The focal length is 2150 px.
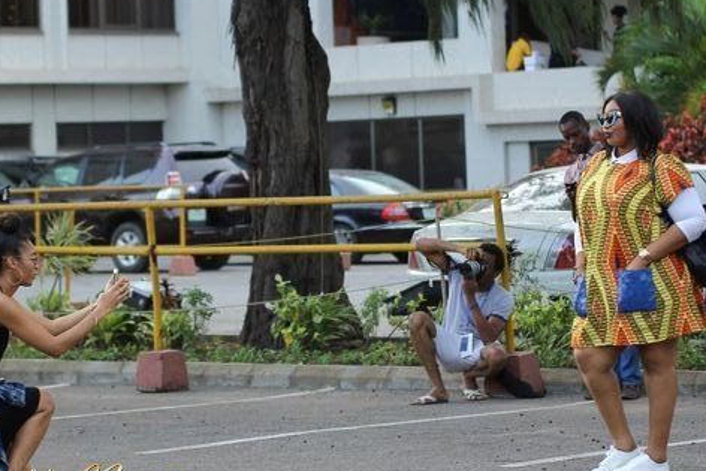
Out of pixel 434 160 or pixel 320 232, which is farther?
pixel 434 160

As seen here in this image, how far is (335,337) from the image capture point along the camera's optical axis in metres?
16.4

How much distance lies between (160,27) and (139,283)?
30.9 m

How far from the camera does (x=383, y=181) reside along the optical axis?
34.2 metres

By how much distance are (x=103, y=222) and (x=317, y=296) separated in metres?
15.8

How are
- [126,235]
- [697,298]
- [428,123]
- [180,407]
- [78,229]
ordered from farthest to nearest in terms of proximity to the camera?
[428,123], [126,235], [78,229], [180,407], [697,298]

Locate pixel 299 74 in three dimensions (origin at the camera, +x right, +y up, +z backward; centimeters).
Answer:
(-42, 127, -1691)

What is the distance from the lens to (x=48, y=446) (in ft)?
41.1

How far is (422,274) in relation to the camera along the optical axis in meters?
18.1

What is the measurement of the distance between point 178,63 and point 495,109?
10.3m

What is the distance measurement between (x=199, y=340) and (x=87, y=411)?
298 cm

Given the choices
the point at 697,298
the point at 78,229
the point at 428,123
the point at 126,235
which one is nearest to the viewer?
the point at 697,298

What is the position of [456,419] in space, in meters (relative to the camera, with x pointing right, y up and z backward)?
(0.63, -1.12, -13.10)

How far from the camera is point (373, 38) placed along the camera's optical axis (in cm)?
4457

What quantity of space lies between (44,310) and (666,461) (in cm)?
901

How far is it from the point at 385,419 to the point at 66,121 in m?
35.4

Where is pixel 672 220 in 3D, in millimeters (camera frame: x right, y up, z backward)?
(1492, 70, -10053)

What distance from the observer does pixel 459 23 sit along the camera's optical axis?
41862 mm

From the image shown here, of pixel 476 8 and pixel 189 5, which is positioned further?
pixel 189 5

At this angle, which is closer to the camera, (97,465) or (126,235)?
(97,465)

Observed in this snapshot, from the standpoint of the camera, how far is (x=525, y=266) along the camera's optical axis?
627 inches

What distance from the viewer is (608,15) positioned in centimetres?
1794

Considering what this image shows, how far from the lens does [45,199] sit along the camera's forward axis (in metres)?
29.5
